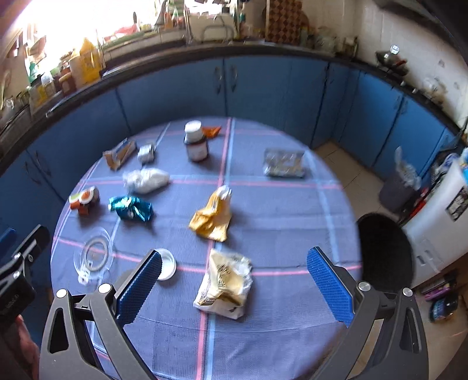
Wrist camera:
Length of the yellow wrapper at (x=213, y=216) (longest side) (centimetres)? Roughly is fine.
7 cm
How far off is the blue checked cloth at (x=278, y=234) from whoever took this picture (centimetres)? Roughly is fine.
24 cm
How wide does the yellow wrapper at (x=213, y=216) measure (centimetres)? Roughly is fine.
5 cm
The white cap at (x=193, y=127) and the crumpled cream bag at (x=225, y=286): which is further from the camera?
the white cap
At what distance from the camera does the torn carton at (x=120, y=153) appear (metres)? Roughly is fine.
0.34 m
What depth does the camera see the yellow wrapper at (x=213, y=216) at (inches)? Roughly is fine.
10 in
